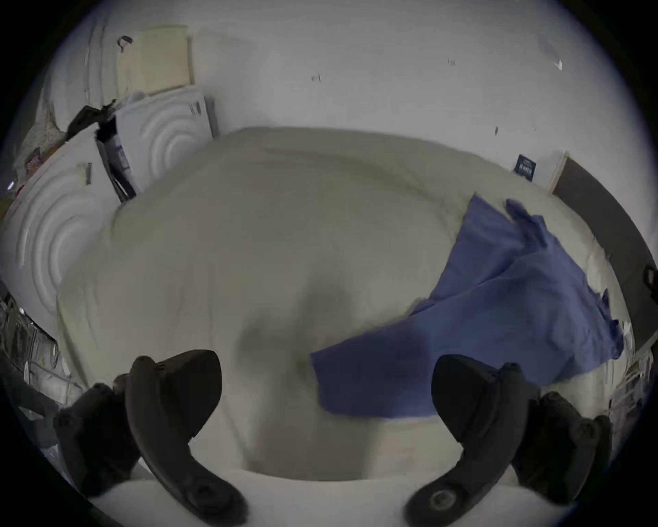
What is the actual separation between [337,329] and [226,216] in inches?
9.52

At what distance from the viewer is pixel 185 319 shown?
0.163m

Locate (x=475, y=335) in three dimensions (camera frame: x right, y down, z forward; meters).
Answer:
(0.140, 0.068, 0.144)

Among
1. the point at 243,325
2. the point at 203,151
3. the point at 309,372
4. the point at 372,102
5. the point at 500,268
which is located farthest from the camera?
the point at 372,102

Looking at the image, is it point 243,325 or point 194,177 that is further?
point 194,177

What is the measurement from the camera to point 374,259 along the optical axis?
218 mm

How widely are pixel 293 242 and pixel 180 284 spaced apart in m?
0.154

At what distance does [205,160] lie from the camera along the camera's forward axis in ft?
1.593

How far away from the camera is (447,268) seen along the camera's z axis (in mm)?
208

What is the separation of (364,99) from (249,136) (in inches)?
22.42

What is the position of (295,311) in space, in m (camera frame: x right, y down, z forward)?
(-0.032, 0.044, 0.177)

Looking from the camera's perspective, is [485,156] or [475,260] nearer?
[475,260]

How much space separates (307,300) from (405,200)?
237mm

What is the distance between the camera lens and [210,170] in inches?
16.56

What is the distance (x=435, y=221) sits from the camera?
268mm

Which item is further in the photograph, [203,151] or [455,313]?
[203,151]

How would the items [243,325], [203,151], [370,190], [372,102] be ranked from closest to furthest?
1. [243,325]
2. [370,190]
3. [203,151]
4. [372,102]

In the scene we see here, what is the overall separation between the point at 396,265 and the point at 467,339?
11.1 centimetres

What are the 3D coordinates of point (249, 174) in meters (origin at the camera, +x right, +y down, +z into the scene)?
(-0.174, -0.196, 0.374)

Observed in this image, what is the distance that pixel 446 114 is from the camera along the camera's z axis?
657 mm

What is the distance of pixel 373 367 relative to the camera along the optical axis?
0.143m

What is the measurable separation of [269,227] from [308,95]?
0.925 m

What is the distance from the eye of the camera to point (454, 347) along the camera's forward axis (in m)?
0.140
